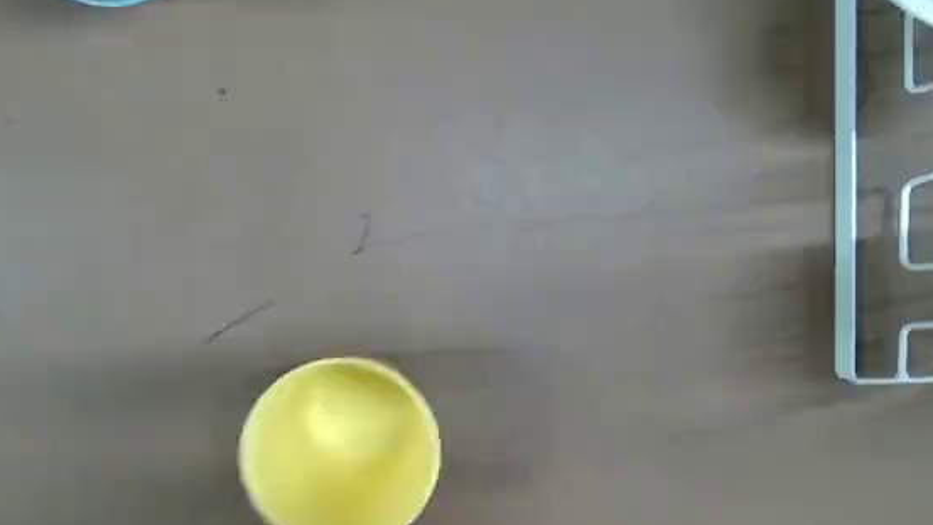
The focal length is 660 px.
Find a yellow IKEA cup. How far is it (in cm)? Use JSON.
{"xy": [341, 443], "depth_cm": 33.1}
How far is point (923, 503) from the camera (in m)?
0.350
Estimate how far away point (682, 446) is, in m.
0.342
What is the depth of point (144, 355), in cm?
32.7
